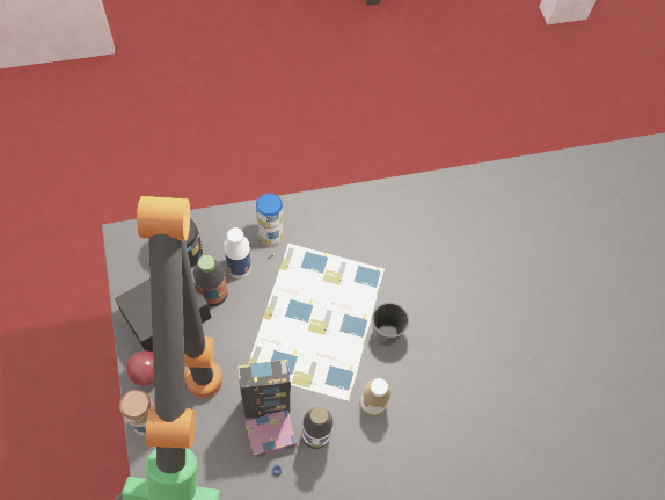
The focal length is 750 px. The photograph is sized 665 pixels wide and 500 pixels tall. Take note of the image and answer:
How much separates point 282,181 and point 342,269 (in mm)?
948

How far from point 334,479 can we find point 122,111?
164.3 cm

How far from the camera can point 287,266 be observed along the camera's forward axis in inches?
61.58

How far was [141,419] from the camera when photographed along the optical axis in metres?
1.279

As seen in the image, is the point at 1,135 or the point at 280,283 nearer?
the point at 280,283

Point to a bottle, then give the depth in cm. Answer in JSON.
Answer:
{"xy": [238, 254], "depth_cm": 145.4}

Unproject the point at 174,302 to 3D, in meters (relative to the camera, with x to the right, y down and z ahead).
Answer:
(-0.202, 0.067, 0.955)

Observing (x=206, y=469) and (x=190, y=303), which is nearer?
(x=190, y=303)

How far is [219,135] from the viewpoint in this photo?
8.297 feet

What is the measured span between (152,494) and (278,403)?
1.183 ft

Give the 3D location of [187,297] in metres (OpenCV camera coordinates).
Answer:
(-0.213, 0.070, 1.093)

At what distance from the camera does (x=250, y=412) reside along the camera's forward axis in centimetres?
138.1

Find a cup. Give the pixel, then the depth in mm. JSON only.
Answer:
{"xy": [389, 323], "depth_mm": 1511}

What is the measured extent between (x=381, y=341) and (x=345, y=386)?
114mm

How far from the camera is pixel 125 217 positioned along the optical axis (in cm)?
236.4

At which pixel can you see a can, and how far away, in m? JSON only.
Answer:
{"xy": [269, 219], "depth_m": 1.479}

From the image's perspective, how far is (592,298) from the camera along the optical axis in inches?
61.81

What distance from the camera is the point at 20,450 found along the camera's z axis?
6.606ft

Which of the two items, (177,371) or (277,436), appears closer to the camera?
(177,371)

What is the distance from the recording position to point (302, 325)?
59.24 inches
